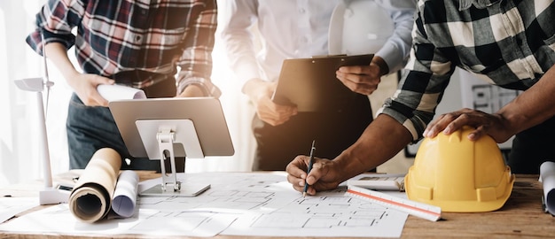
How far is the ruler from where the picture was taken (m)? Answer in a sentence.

It's roughly 1.86m from the lens.

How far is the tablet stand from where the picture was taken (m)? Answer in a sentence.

It's roughly 2.13m from the lens.

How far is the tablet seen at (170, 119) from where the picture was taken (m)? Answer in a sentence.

It's roughly 2.11m from the lens.

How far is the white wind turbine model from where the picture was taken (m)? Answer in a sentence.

It's roughly 2.11m from the lens.

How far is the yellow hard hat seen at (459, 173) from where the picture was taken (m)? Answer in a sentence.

It's roughly 1.82m from the lens.

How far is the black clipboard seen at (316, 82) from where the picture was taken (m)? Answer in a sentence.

It's roughly 2.61m from the lens.

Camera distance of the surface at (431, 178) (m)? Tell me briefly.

About 1.86m.

